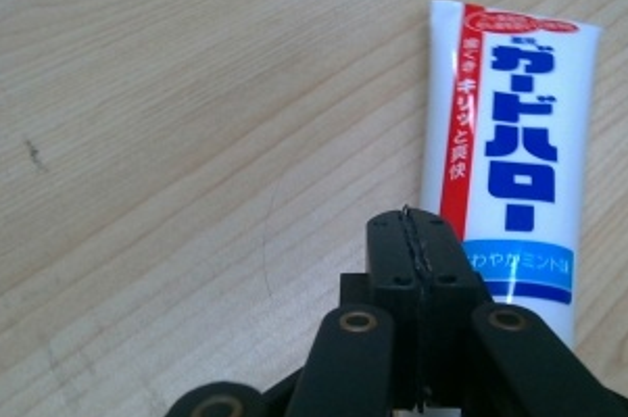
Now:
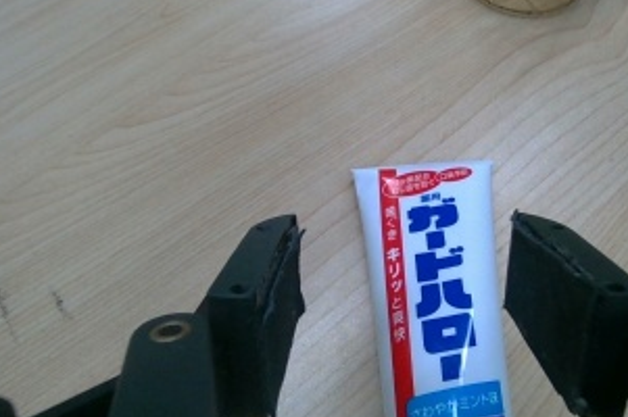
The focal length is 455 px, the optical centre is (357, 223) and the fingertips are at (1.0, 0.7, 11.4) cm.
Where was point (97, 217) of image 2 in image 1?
[84, 61]
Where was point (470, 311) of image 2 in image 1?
[553, 165]
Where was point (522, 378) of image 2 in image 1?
[597, 266]
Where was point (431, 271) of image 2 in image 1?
[510, 112]
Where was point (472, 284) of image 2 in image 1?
[560, 137]
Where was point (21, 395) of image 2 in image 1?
out of view
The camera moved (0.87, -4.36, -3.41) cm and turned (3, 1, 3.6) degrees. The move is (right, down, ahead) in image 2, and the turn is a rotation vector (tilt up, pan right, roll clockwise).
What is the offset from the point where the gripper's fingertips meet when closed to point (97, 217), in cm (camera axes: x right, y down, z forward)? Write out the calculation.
In image 1: (84, 61)
Lens distortion: small
Corrected for the turn = (84, 61) rotated by (-3, -1, -3.6) degrees = (69, 103)
Shift in y = 103 - 217 = -114 px
Pixels from centre = 103 - 223 = -120 px
Depth = (focal length × move down - pixels from centre × move ahead) / shift = (455 × (-4.36) - (-120) × (-3.41)) / (-114) = (-1983.8 - 409.2) / (-114) = -2393 / (-114) = 21.0 cm
Right of the camera = (x - centre x) × depth / focal length = (97 - 357) × 21.0 / 455 = -12.0 cm
Down from the camera = (y - centre y) × depth / focal length = (217 - 223) × 21.0 / 455 = -0.3 cm
From the fingertips = (right, down, depth) - fingertips = (-12.0, -0.3, 21.0) - (1.0, 0.7, 11.4) = (-13.0, -1.0, 9.6) cm
Between the fingers? no
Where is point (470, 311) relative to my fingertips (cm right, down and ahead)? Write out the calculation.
In image 1: (553, 165)
Lens distortion: small
Corrected for the turn = (553, 165) rotated by (-3, -1, -3.6) degrees = (539, 178)
Shift in y = 178 - 311 = -133 px
Pixels from centre = 178 - 223 = -45 px
Depth = (focal length × move down - pixels from centre × move ahead) / shift = (455 × (-4.36) - (-45) × (-3.41)) / (-133) = (-1983.8 - 153.45) / (-133) = -2137.25 / (-133) = 16.1 cm
Right of the camera = (x - centre x) × depth / focal length = (470 - 357) × 16.1 / 455 = 4.0 cm
Down from the camera = (y - centre y) × depth / focal length = (311 - 223) × 16.1 / 455 = 3.1 cm
From the fingertips = (right, down, depth) - fingertips = (4.0, 3.1, 16.1) - (1.0, 0.7, 11.4) = (3.0, 2.4, 4.7) cm
Between the fingers? no
